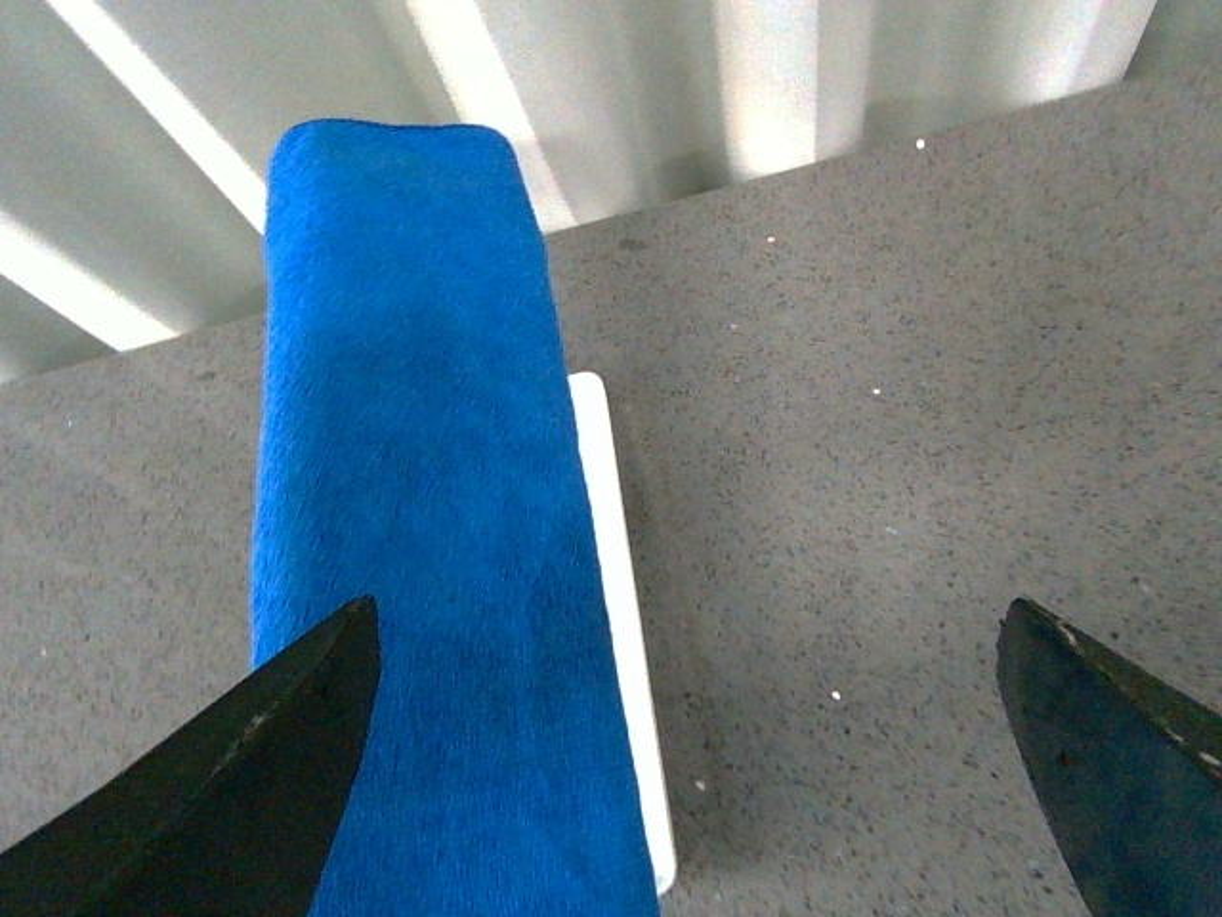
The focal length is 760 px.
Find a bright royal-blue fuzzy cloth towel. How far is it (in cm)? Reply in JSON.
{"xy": [422, 488], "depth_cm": 23.1}
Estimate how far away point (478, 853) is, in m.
0.189
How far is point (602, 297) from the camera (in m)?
0.447
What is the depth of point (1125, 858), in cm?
7.9
